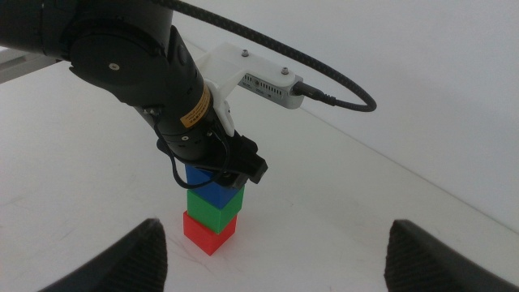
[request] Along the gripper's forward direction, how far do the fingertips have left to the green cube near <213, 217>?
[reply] 0.277 metres.
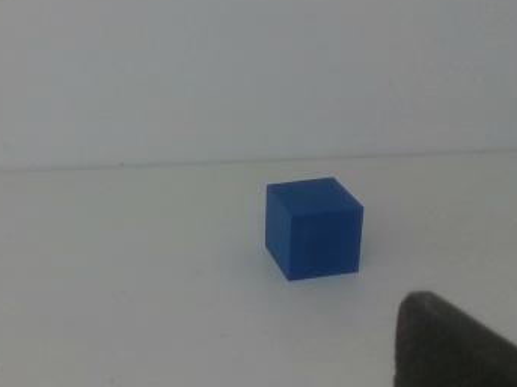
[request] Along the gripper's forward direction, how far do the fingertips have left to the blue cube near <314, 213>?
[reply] 0.306 metres.
